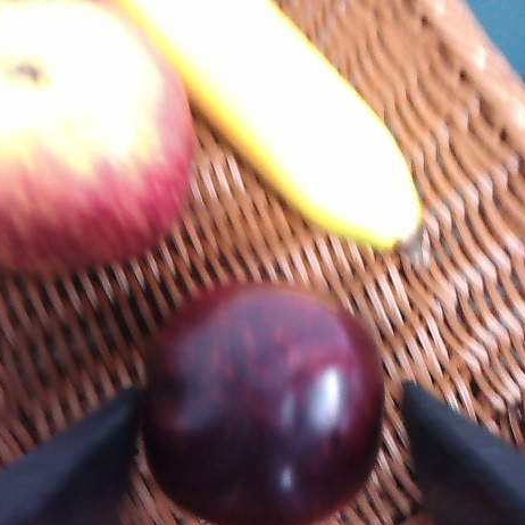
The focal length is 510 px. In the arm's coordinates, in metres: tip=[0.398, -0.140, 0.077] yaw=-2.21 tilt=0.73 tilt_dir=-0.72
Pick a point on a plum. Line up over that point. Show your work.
Plum: at (263, 407)
Going straight down, the gripper lands at: (277, 397)
Offset right in the picture ≈ -0.004 m
Offset up in the picture ≈ -0.005 m
Picture right, in the arm's axes = (cos(yaw), sin(yaw)) = (cos(-2.21), sin(-2.21)) = (-0.597, -0.803)
Picture up, in the arm's axes = (-sin(yaw), cos(yaw)) = (0.803, -0.597)
Move = offset right * picture right + offset up * picture up = -0.004 * (-0.597, -0.803) + (-0.005) * (0.803, -0.597) = (-0.002, 0.006) m
New position = tip + move = (0.398, -0.140) + (-0.002, 0.006) = (0.396, -0.134) m
Distance to move = sqrt((-0.002)^2 + 0.006^2) = 0.006 m
Already lined up (within 0.02 m)? 0.006 < 0.02, so yes
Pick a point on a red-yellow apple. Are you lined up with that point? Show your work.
Red-yellow apple: at (43, 126)
Going straight down, the gripper lands at: (277, 397)
Offset right in the picture ≈ -0.051 m
Offset up in the picture ≈ 0.052 m
Picture right, in the arm's axes = (cos(yaw), sin(yaw)) = (cos(-2.21), sin(-2.21)) = (-0.597, -0.803)
Picture up, in the arm's axes = (-sin(yaw), cos(yaw)) = (0.803, -0.597)
Move = offset right * picture right + offset up * picture up = -0.051 * (-0.597, -0.803) + 0.052 * (0.803, -0.597) = (0.072, 0.010) m
New position = tip + move = (0.398, -0.140) + (0.072, 0.010) = (0.470, -0.130) m
Distance to move = sqrt(0.072^2 + 0.010^2) = 0.073 m
Lined up (within 0.02 m)? 0.073 >= 0.02, so no
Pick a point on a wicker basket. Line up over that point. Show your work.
Wicker basket: at (515, 296)
Going straight down, the gripper lands at: (277, 397)
Offset right in the picture ≈ 0.071 m
Offset up in the picture ≈ 0.030 m
Picture right, in the arm's axes = (cos(yaw), sin(yaw)) = (cos(-2.21), sin(-2.21)) = (-0.597, -0.803)
Picture up, in the arm's axes = (-sin(yaw), cos(yaw)) = (0.803, -0.597)
Move = offset right * picture right + offset up * picture up = 0.071 * (-0.597, -0.803) + 0.030 * (0.803, -0.597) = (-0.018, -0.075) m
New position = tip + move = (0.398, -0.140) + (-0.018, -0.075) = (0.380, -0.215) m
Distance to move = sqrt((-0.018)^2 + (-0.075)^2) = 0.077 m
Already lined up (within 0.02 m)? 0.077 >= 0.02, so no
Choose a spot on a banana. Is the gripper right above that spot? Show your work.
Banana: at (288, 126)
Going straight down, the gripper lands at: (277, 397)
Offset right in the picture ≈ 0.004 m
Offset up in the picture ≈ 0.077 m
Picture right, in the arm's axes = (cos(yaw), sin(yaw)) = (cos(-2.21), sin(-2.21)) = (-0.597, -0.803)
Picture up, in the arm's axes = (-sin(yaw), cos(yaw)) = (0.803, -0.597)
Move = offset right * picture right + offset up * picture up = 0.004 * (-0.597, -0.803) + 0.077 * (0.803, -0.597) = (0.059, -0.049) m
New position = tip + move = (0.398, -0.140) + (0.059, -0.049) = (0.457, -0.189) m
Distance to move = sqrt(0.059^2 + (-0.049)^2) = 0.077 m
Lined up (within 0.02 m)? 0.077 >= 0.02, so no
